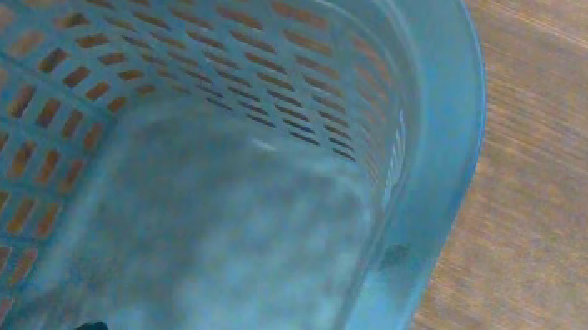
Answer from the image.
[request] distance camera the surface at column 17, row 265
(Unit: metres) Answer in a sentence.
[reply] In this image, the depth of the surface at column 17, row 265 is roughly 0.43 m.
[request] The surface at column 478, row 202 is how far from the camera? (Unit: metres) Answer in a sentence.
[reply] The surface at column 478, row 202 sits 0.41 m from the camera.
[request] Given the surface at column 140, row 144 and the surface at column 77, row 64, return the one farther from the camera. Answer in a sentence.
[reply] Of the surface at column 140, row 144 and the surface at column 77, row 64, the more distant from the viewpoint is the surface at column 140, row 144.
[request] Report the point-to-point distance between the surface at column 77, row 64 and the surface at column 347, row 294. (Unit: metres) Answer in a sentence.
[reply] The estimated distance from the surface at column 347, row 294 to the surface at column 77, row 64 is 0.24 m.
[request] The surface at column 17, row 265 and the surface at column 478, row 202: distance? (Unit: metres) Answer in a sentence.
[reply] The Euclidean distance from the surface at column 17, row 265 to the surface at column 478, row 202 measures 0.35 m.
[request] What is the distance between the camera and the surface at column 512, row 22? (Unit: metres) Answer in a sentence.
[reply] The distance from the camera to the surface at column 512, row 22 is 0.43 m.
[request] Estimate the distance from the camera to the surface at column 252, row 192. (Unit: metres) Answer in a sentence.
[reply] The camera is separated from the surface at column 252, row 192 by 0.42 m.
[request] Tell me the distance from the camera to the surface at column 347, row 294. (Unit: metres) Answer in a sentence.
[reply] The surface at column 347, row 294 has a depth from the camera of 0.38 m.
